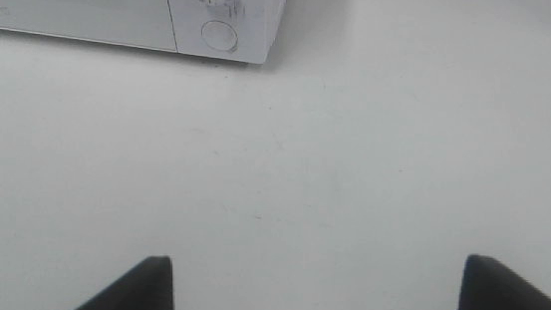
Hey, how wide's the round button @ (x=220, y=36) in centimetres? Digits only.
Answer: 3.6
So how far away from us is the round button @ (x=220, y=36) in this picture in centimetres? Digits only.
Answer: 49.5
